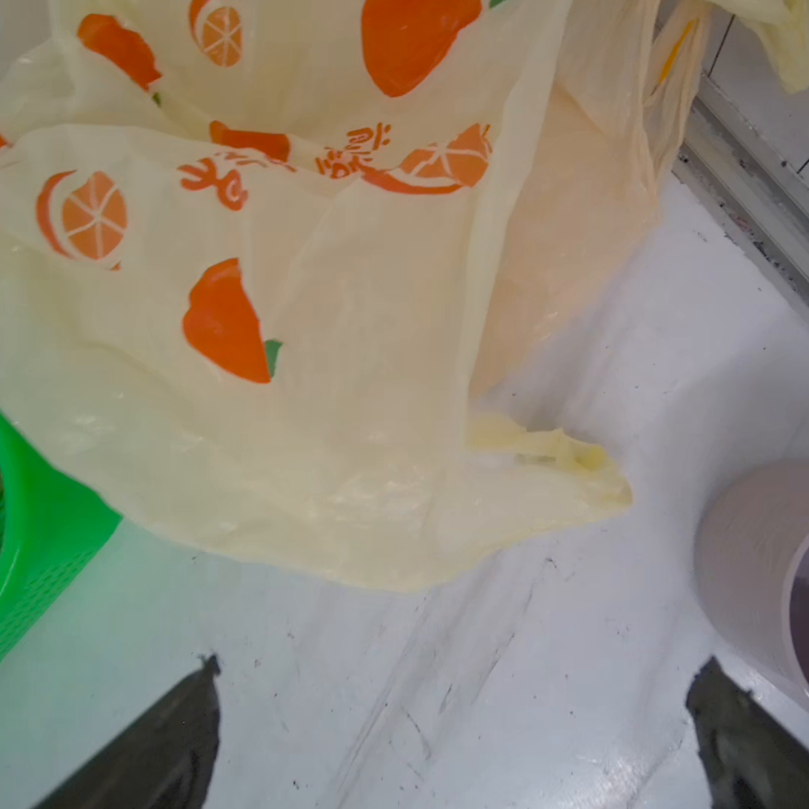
Someone wants to drag the lilac mug at (753, 556) to the green basket at (28, 556). Do they drag it right or left in the picture?
=> left
Starting at the green basket at (28, 556) in the picture, would you move down or up to reach the orange-printed plastic bag at (305, 402)?
=> up
Assuming the lilac mug at (753, 556) stays put, should the orange-printed plastic bag at (305, 402) be carried down or up in the picture to reach it?
=> down
Hey, can you tell me whether the orange-printed plastic bag at (305, 402) is to the left of the gripper? True or false?
=> True
